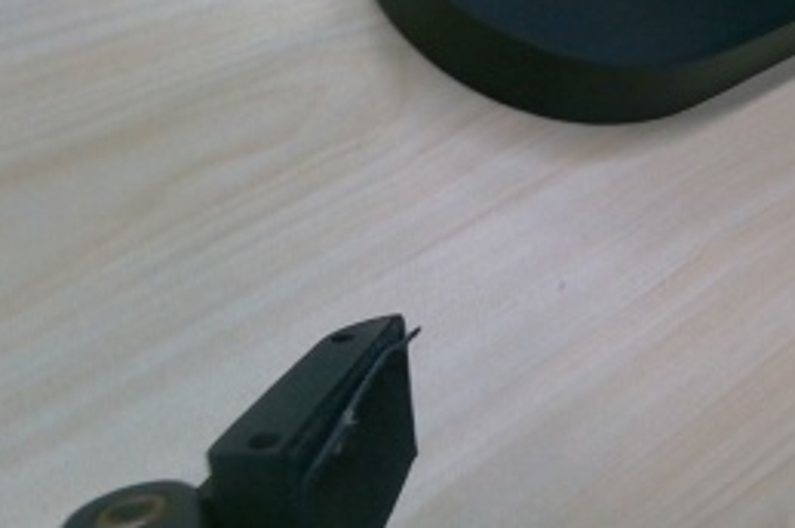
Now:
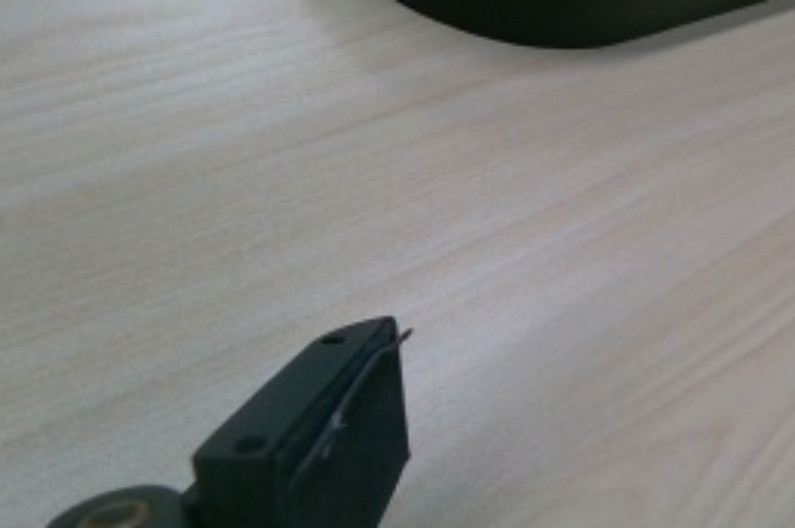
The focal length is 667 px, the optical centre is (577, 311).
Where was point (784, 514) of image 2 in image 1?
out of view
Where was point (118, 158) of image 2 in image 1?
[242, 296]
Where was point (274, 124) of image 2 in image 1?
[371, 244]
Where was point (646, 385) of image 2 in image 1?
[710, 486]
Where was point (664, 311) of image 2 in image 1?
[729, 408]
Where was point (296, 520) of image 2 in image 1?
on the gripper
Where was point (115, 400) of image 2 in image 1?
out of view
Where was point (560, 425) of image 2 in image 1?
out of view
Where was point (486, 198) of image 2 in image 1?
[563, 302]
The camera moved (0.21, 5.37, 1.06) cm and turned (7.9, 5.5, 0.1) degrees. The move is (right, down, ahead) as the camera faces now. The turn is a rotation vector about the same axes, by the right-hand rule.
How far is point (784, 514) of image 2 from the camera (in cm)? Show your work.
In image 1: out of view, so can't triangulate
Depth: about 15.9 cm
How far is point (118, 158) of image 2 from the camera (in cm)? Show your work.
In image 1: (242, 296)
Lens distortion: small
Without the rotation = (242, 296) rotated by (-7.9, -5.5, -0.1) degrees = (155, 391)
Shift in y = 391 - 158 = 233 px
Pixels from centre = 391 - 311 = 80 px
Depth = (focal length * move down - pixels from centre * move ahead) / shift = (667 * 5.37 - 80 * 1.06) / 233 = (3581.79 - 84.8) / 233 = 3496.99 / 233 = 15.0 cm
